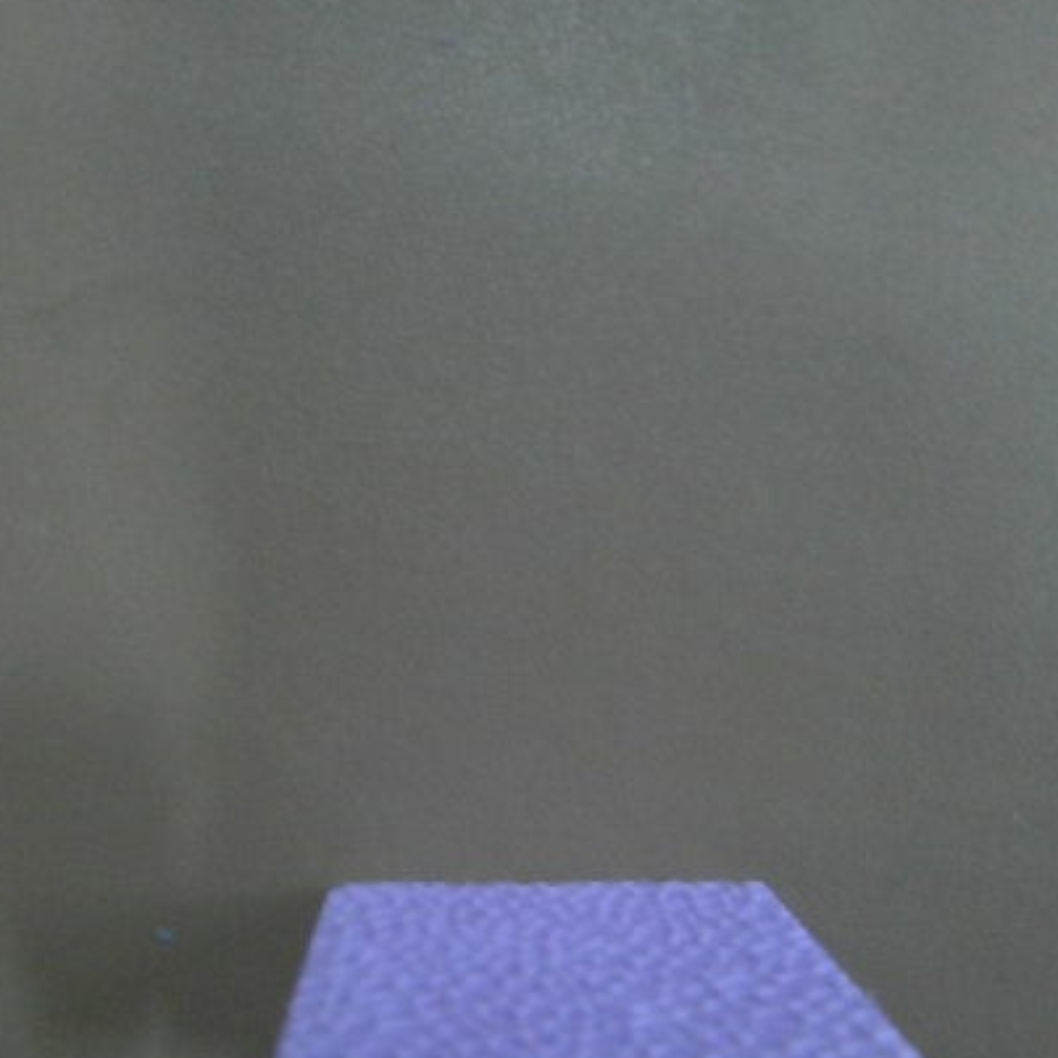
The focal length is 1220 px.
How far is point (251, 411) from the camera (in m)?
0.17
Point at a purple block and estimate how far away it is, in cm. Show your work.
Position in the image: (482, 1030)
Edges: (285, 1031), (893, 1031)
Apparent size = 893 − 285 = 608 px
Actual size ≈ 6.0 cm
Depth = focal length × actual size ÷ apparent size = 1220 × 6.0 ÷ 608 = 12.0 cm
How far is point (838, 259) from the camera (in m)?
0.17
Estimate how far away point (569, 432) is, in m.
0.17
